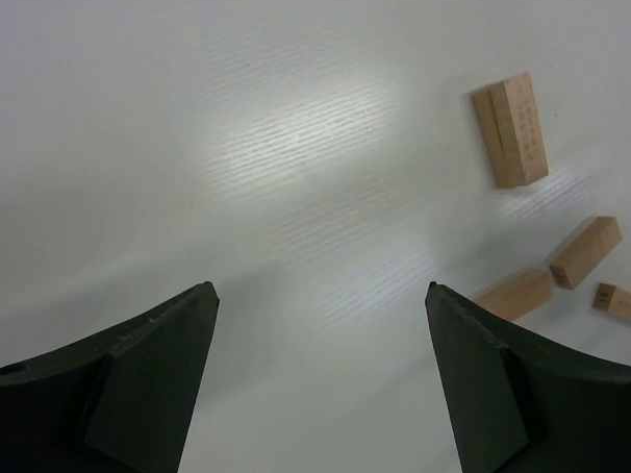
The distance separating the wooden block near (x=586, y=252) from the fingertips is 0.296 m.
